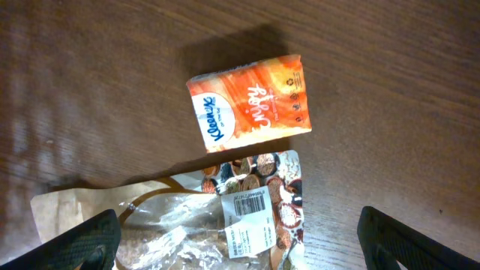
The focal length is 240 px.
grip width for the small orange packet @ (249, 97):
2.0 inches.
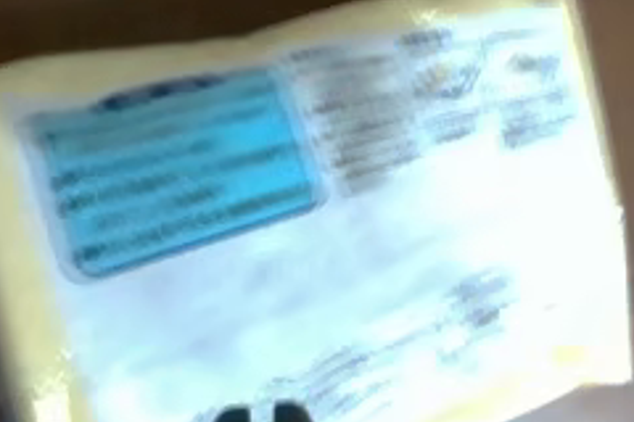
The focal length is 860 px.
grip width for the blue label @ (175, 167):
1.3 inches.
